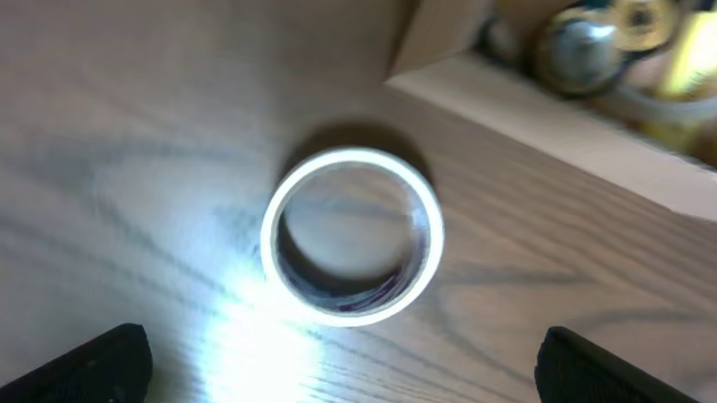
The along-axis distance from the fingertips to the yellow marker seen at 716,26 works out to 15.9 cm.
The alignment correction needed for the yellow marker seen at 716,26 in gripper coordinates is 19.1 cm to the right and 5.8 cm up.
